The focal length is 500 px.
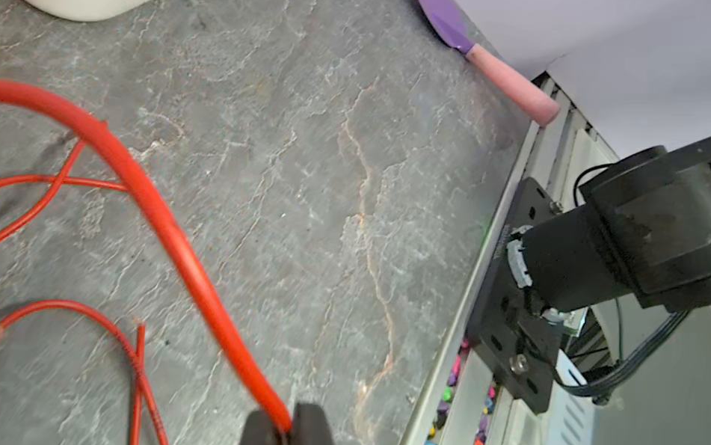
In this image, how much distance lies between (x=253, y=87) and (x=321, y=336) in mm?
149

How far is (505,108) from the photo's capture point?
0.541 metres

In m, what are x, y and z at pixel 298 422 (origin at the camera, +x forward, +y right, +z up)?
(0.091, -0.010, -0.031)

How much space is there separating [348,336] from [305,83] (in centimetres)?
16.3

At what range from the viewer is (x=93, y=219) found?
0.707 feet

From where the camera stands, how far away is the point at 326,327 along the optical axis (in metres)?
0.284

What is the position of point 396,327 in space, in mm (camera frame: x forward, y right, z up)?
(320, 22, -56)

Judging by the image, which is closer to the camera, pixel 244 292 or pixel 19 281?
pixel 19 281

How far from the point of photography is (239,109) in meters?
0.299

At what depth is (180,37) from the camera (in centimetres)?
28.8

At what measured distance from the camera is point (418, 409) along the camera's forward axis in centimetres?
31.3

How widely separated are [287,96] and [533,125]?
12.95 inches

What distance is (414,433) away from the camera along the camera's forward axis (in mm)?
303

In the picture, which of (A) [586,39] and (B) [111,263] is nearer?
(B) [111,263]

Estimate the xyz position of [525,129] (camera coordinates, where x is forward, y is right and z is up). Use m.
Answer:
(0.550, 0.171, 0.094)

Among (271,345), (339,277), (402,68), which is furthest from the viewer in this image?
(402,68)

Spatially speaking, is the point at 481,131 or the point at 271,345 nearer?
the point at 271,345

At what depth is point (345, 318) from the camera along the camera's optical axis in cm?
29.5

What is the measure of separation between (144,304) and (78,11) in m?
0.142

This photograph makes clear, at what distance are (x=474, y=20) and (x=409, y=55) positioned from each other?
0.756ft

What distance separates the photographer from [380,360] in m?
0.302

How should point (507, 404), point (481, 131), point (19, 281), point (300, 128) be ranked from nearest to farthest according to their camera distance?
1. point (19, 281)
2. point (300, 128)
3. point (507, 404)
4. point (481, 131)

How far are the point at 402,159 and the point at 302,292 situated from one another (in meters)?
0.148
